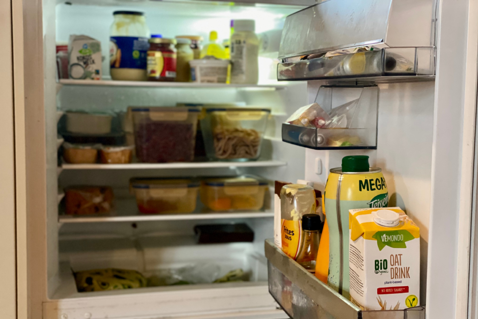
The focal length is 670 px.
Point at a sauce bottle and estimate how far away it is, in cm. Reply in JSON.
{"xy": [294, 215], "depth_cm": 115.6}
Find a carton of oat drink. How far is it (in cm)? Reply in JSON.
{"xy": [383, 259], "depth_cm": 102.7}
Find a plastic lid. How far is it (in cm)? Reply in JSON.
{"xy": [164, 109], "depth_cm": 170.6}
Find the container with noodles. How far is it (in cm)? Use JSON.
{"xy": [234, 133], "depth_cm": 175.3}
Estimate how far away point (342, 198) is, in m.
1.077
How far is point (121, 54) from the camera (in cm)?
167.4
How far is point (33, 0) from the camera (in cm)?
138.8
